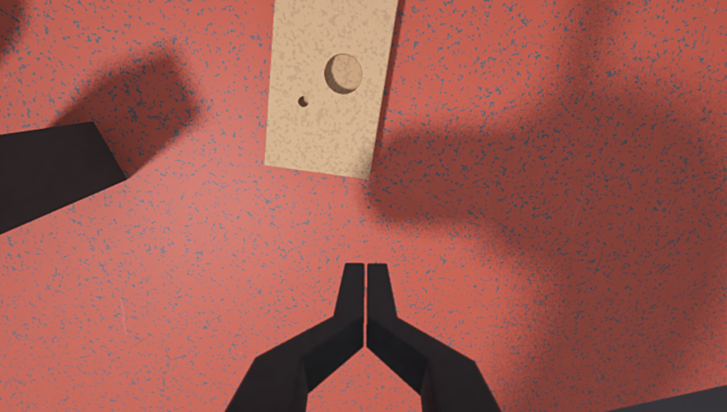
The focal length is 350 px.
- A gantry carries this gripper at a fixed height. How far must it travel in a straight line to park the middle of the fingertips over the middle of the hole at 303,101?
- 5.7 cm
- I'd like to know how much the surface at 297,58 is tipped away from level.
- 0 degrees
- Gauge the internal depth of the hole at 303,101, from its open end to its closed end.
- 0.5 cm
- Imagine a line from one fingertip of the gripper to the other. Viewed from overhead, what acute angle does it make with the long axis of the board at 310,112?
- 82 degrees
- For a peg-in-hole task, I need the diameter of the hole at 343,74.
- 1.6 cm
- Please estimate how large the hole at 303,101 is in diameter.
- 0.4 cm
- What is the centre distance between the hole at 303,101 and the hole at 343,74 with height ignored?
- 2.0 cm
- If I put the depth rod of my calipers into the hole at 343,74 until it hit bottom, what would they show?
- 0.7 cm
